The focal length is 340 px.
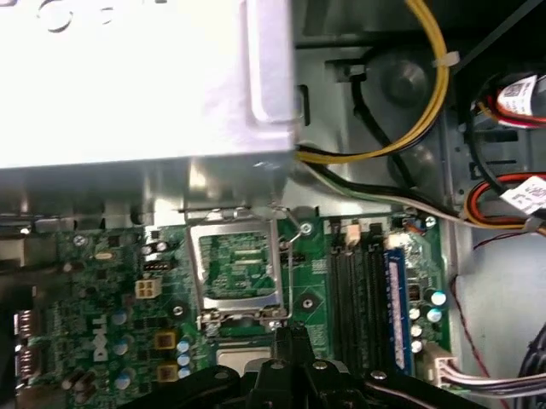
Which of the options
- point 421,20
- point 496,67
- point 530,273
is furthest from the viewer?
point 530,273

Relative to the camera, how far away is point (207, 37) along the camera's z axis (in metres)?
0.06

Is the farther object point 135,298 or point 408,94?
point 408,94

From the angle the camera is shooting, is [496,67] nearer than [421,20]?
No

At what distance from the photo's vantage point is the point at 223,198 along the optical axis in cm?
14.7

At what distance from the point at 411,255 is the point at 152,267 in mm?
152

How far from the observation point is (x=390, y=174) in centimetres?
21.2

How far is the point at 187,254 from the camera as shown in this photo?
0.654 feet

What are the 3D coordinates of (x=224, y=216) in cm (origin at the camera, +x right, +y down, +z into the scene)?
(-2.8, 0.4, 19.8)

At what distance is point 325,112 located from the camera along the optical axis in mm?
214

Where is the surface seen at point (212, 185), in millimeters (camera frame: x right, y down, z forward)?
(-18, -7, 98)

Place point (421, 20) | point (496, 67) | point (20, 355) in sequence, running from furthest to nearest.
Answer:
point (20, 355) > point (496, 67) > point (421, 20)

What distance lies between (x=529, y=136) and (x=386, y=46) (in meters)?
0.10

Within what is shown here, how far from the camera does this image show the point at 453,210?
18.9 centimetres

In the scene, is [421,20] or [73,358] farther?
[73,358]

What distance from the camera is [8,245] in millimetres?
170

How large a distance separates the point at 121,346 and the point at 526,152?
27.0cm

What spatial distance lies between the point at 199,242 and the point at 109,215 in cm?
5.7

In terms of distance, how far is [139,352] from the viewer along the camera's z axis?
19.5cm

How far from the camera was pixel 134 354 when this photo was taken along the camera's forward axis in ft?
0.64

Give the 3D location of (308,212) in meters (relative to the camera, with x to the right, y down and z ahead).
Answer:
(0.022, 0.002, 0.208)

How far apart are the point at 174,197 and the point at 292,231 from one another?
0.09 meters

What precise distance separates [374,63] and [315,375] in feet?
0.63
